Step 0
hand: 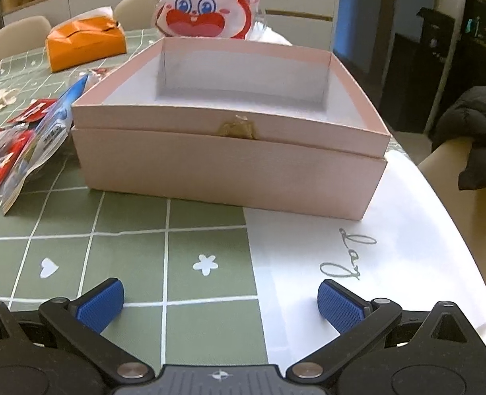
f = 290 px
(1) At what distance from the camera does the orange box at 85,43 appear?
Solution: 438 mm.
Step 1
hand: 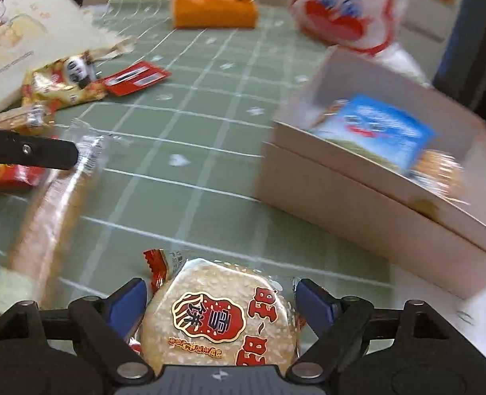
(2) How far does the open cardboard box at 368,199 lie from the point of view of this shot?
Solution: 169 mm.
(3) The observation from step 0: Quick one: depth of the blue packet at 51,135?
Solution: 171 mm.
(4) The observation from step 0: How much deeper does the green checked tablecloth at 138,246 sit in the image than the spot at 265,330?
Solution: 32 mm.
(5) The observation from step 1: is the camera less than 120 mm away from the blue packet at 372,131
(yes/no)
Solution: No.
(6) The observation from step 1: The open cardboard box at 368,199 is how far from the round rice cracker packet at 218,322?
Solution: 116 mm.
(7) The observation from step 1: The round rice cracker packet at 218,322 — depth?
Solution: 106 mm.
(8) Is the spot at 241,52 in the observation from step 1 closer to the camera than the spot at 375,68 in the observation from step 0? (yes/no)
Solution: Yes.
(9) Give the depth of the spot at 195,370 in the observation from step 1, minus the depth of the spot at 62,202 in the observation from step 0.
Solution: -136 mm.
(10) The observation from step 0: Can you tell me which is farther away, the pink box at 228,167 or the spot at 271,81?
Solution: The spot at 271,81.
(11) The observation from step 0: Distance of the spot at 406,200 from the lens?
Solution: 212 mm.
